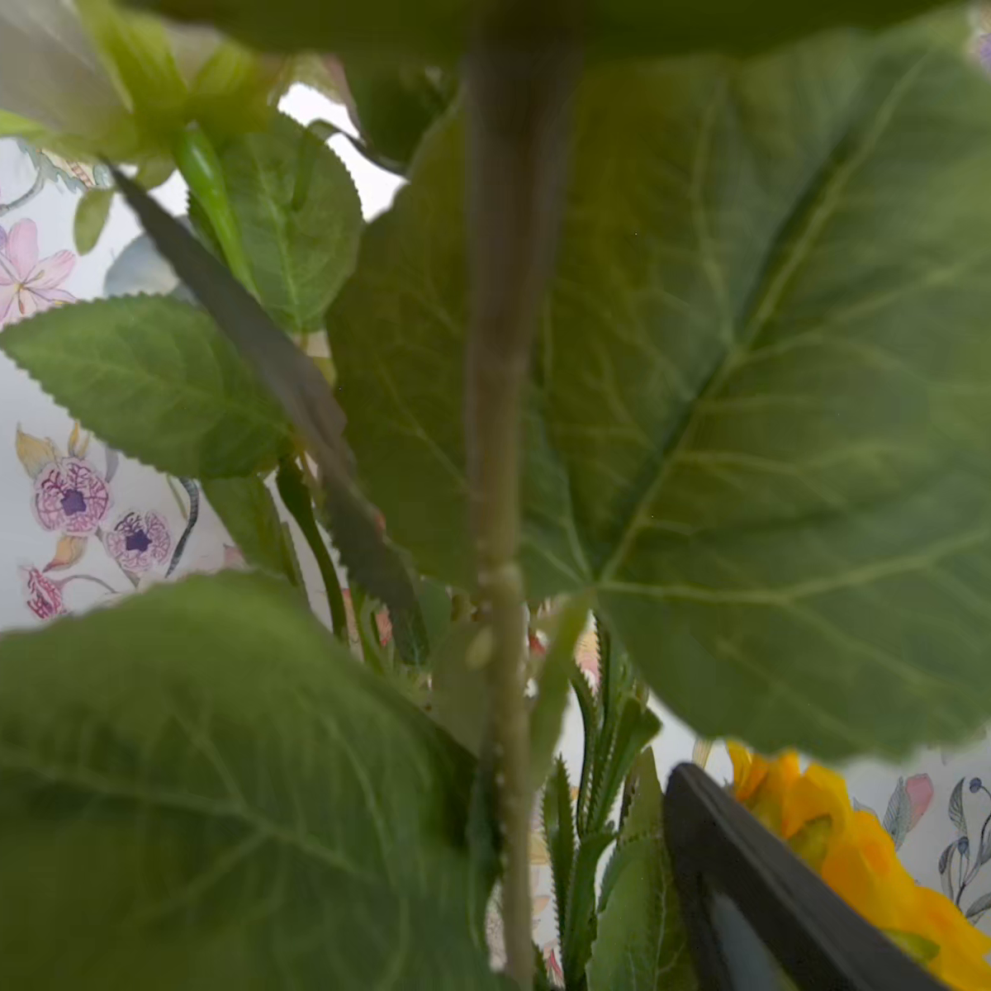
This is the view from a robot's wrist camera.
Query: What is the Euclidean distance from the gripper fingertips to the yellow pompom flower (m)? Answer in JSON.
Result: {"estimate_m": 0.100}
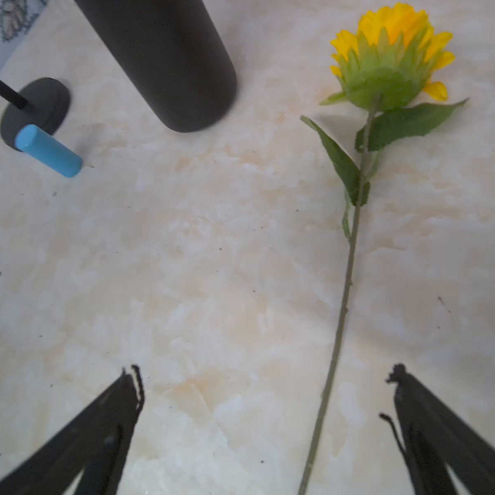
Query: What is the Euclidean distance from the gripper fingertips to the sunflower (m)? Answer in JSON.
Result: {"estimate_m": 0.218}
